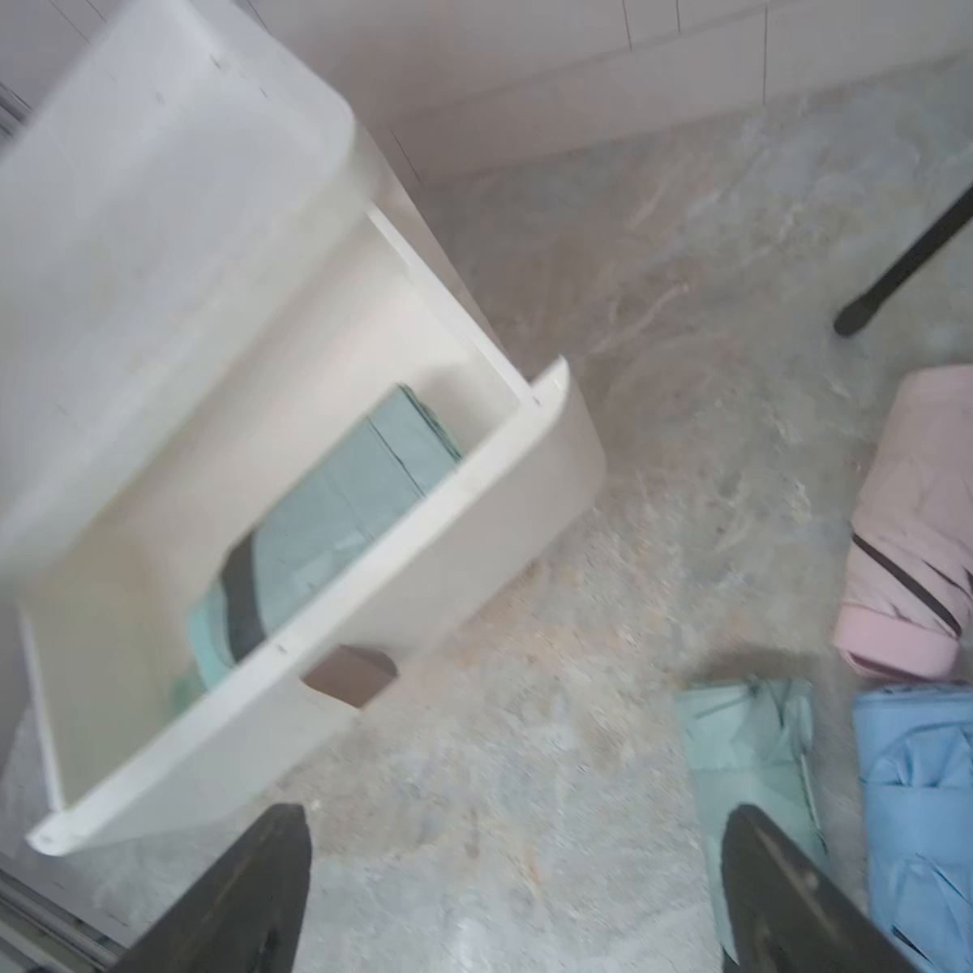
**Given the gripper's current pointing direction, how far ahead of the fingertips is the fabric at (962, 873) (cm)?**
9.0 cm or so.

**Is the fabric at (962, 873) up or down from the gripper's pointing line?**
It's down in the gripper's frame.

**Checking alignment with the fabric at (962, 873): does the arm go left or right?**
Right, judging by the image.

